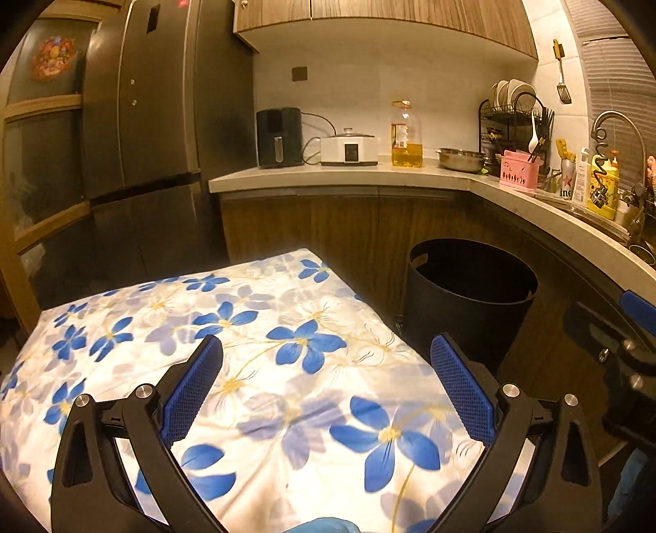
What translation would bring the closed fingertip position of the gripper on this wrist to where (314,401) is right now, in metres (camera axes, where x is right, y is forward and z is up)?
(-0.012, 0.103, -0.100)

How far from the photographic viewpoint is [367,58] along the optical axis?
1.016m

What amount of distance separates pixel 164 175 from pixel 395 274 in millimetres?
956

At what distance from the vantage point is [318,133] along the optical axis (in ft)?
4.038

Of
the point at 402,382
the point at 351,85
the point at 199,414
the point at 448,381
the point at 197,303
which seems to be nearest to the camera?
the point at 448,381

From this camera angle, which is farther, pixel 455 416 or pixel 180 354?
pixel 180 354

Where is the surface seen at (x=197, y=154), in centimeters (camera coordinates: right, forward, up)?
(-46.2, 75.5, 40.6)

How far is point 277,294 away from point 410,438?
314 millimetres

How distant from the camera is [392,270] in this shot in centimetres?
97.2

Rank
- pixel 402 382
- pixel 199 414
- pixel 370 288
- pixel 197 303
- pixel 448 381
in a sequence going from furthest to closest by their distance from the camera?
pixel 370 288 > pixel 197 303 > pixel 402 382 > pixel 199 414 > pixel 448 381

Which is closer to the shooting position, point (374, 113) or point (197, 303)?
point (197, 303)

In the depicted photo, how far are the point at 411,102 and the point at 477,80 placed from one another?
1.554ft

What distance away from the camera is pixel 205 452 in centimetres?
16.8

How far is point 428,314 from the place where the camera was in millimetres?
322

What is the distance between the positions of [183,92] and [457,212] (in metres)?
1.068

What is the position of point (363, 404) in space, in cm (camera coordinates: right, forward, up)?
(3.7, 22.8, -13.7)

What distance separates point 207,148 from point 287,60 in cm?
77.7

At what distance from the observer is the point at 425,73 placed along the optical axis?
1015 millimetres

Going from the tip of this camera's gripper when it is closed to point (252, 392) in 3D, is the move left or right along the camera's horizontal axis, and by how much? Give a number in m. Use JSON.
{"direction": "left", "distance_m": 0.078}

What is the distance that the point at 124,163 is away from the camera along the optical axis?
70.6 cm

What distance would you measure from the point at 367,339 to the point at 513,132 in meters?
1.519

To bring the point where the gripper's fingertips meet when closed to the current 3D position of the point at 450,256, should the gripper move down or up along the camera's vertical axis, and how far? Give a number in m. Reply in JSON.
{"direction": "up", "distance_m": 0.058}

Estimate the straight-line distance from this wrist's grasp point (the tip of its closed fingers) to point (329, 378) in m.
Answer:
0.156

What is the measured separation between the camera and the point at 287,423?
0.685 feet

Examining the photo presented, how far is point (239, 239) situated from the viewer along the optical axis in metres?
0.968

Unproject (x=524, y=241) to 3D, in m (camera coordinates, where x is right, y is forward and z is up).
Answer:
(0.508, 0.503, 0.069)

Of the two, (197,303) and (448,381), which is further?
(197,303)
